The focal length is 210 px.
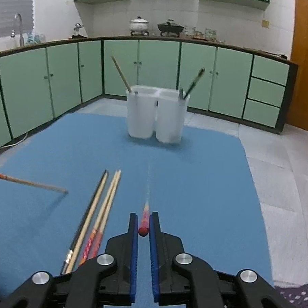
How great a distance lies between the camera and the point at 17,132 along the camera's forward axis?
1.45 metres

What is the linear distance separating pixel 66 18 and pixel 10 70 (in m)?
1.42

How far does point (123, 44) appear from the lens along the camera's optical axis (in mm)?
2109

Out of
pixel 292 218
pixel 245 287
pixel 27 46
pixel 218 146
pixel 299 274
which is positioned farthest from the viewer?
pixel 27 46

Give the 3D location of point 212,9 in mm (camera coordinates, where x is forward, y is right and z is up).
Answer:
(2004, 720, 1752)

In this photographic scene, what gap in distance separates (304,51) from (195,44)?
1.41 meters

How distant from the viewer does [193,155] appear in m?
0.50

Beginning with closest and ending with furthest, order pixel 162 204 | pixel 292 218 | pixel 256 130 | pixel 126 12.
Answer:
pixel 162 204, pixel 292 218, pixel 256 130, pixel 126 12

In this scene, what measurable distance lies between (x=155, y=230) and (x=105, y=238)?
21.3 centimetres

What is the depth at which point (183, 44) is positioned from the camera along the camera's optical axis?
1.89m

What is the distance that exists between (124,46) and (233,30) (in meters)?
1.30

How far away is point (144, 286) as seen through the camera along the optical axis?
22.4 centimetres

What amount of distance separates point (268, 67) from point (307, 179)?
1.09 metres

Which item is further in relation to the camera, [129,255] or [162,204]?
[162,204]

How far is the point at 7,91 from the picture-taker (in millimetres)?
1256

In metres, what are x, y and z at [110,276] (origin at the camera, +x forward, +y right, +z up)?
(0.067, -0.016, -0.045)

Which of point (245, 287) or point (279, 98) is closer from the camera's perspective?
point (245, 287)

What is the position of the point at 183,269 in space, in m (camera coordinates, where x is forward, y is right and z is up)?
(0.067, 0.011, -0.042)

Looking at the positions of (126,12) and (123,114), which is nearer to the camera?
(123,114)

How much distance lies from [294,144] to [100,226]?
2137 millimetres

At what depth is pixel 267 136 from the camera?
187.5 centimetres

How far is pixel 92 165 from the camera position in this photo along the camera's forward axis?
0.43 metres

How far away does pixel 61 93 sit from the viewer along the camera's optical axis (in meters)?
1.82
